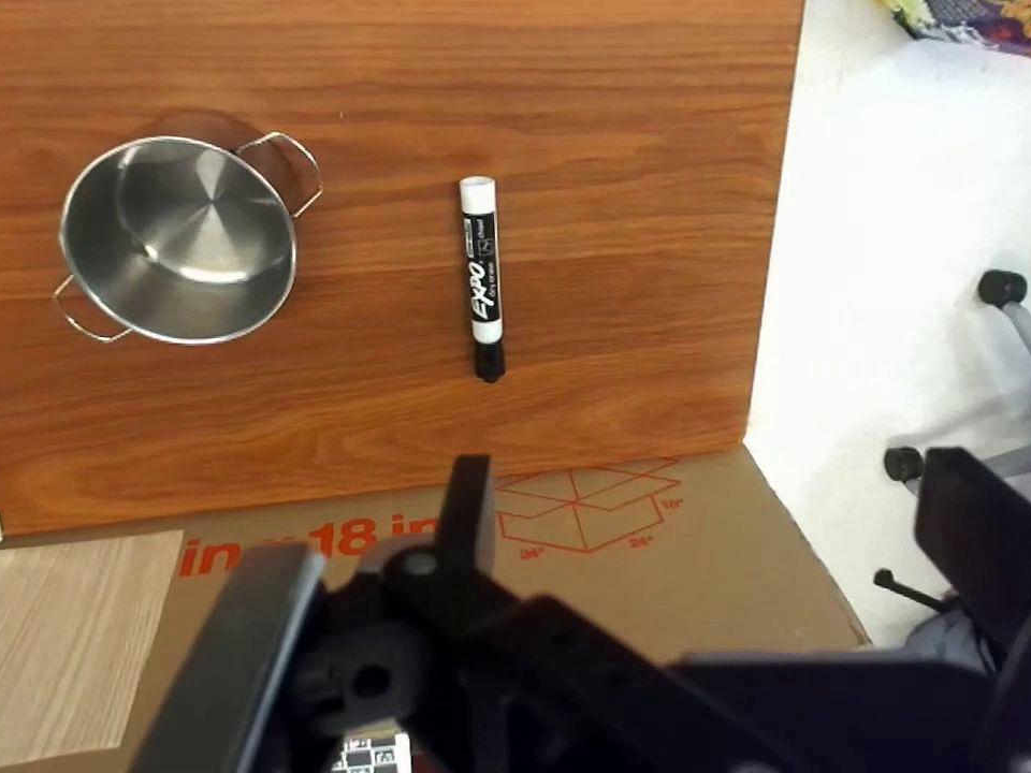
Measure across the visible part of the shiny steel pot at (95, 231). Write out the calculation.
True span: about 10.1 cm
Edges: (154, 339), (203, 143)
Apparent span = sqrt((203 - 154)^2 + (339 - 143)^2) = 202 px
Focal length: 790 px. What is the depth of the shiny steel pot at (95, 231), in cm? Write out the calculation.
Depth = focal length * true span / apparent span = 790 * 10.1 / 202 = 39.5 cm
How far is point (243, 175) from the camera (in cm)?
39.3
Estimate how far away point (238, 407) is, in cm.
45.8
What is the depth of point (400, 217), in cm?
42.1
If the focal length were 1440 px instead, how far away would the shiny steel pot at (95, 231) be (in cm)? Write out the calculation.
Depth = focal length * true span / apparent span = 1440 * 10.1 / 202 = 72.0 cm
